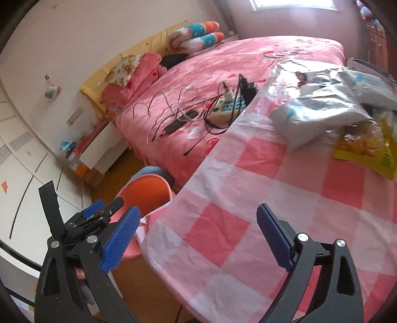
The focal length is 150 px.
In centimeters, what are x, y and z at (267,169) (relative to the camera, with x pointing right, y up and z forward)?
(8.0, -0.6, 16.9)

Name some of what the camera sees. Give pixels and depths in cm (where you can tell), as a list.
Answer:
- yellow snack wrapper [367, 151]
- checked tablecloth [248, 198]: 15.8 cm
- crumpled white plastic bag [320, 116]: 13.4 cm

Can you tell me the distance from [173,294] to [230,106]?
0.45 metres

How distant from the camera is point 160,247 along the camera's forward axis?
16.3 centimetres

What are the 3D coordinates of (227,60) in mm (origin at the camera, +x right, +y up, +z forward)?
(184, 705, 853)

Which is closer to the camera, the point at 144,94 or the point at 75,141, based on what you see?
the point at 144,94

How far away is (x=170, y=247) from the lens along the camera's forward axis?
159mm

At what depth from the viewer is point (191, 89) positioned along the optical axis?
0.74 metres

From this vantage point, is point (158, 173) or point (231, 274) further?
point (158, 173)

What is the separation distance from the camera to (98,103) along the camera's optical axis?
141.7 cm

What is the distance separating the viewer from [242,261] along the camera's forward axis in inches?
4.70

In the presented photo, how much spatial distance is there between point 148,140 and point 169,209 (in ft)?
1.57

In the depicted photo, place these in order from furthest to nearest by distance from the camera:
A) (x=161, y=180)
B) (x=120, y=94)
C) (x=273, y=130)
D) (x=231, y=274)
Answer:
(x=120, y=94) → (x=161, y=180) → (x=273, y=130) → (x=231, y=274)

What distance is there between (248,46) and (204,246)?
144.7 centimetres

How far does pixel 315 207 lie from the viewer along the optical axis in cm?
11.6

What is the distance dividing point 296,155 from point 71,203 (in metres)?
1.68

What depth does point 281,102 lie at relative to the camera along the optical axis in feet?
0.76

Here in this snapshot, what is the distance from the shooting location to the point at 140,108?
3.130ft
